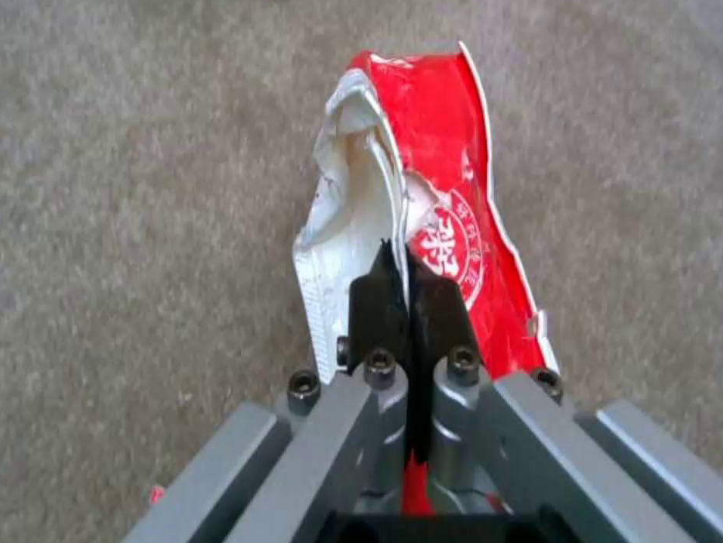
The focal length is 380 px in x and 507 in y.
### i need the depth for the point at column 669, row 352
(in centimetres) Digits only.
20.6

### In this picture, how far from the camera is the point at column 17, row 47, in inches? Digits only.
8.1

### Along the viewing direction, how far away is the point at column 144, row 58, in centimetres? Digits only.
21.5

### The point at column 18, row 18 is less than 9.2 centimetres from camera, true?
No

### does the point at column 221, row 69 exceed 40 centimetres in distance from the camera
No

